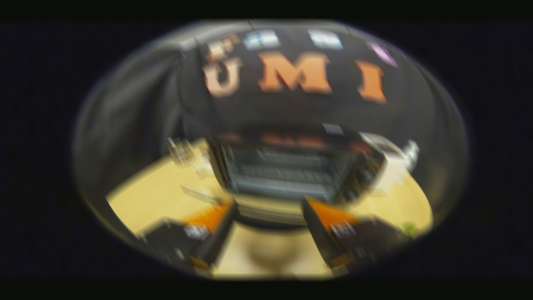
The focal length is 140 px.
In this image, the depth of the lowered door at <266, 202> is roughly 13.3 inches.
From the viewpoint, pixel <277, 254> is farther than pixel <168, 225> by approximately 5.4 inches.
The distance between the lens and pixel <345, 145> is 9.6 inches.
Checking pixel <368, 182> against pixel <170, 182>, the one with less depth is pixel <368, 182>.
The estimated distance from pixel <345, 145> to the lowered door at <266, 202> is 9.7 inches.
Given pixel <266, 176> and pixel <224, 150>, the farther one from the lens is pixel <266, 176>.
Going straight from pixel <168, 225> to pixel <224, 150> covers 10.5 inches.
